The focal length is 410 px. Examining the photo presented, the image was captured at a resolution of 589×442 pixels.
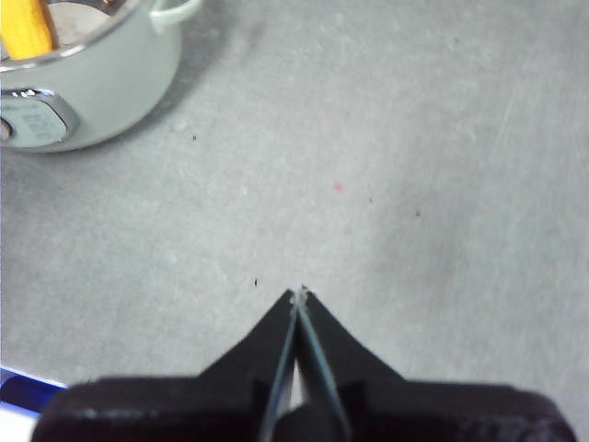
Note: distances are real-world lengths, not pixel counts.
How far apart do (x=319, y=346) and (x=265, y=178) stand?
349 mm

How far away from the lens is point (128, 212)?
1.308 feet

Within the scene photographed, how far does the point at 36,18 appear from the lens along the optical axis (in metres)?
0.414

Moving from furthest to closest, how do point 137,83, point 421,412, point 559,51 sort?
point 559,51, point 137,83, point 421,412

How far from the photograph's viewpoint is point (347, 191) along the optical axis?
1.443 ft

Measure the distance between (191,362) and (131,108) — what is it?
0.772 ft

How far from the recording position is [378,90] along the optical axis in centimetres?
48.6

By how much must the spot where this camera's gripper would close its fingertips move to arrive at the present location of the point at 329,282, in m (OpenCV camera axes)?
(0.028, 0.036, 0.273)

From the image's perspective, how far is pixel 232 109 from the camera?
45.0 centimetres

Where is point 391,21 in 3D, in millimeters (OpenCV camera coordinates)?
(112, -247, 521)

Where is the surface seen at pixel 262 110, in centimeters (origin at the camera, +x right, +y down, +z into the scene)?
(-4.3, -12.0, 45.5)

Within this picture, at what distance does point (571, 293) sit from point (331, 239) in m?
0.260

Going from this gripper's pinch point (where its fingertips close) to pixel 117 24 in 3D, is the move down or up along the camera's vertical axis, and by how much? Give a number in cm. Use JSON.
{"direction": "up", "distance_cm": 17.0}

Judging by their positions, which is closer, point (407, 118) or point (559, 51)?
point (407, 118)

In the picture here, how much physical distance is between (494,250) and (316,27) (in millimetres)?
330

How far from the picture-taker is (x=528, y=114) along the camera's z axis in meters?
0.506

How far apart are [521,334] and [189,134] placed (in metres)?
0.394

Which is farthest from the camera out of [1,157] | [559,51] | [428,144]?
[559,51]

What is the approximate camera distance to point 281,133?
0.449 meters

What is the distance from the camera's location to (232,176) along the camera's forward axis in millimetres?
426

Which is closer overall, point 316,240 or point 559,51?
point 316,240

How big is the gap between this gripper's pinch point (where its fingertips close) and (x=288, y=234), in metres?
0.282

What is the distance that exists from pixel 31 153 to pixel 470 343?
464mm

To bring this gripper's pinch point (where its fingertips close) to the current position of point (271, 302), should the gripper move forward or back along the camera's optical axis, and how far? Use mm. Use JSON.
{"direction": "forward", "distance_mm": 258}

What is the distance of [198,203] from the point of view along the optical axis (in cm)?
41.1

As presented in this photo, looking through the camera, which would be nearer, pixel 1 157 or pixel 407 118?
pixel 1 157

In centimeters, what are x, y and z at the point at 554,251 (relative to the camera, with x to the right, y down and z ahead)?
(27.4, 3.5, 45.2)
